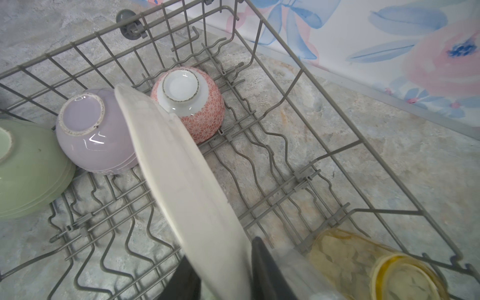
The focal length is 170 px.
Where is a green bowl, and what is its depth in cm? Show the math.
Position in the image: (37, 170)
Opposite edges: (37, 125), (37, 209)
Size in pixels = 209 - 125 = 84 px
Physical size ≈ 9.3 cm
Distance = focal length × physical size / size in pixels = 170 × 9.3 / 84 = 18.8 cm
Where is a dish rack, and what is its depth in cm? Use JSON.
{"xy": [87, 228], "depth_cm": 23.1}
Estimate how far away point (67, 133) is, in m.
0.191
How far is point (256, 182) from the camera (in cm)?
25.3
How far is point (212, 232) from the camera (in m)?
0.070
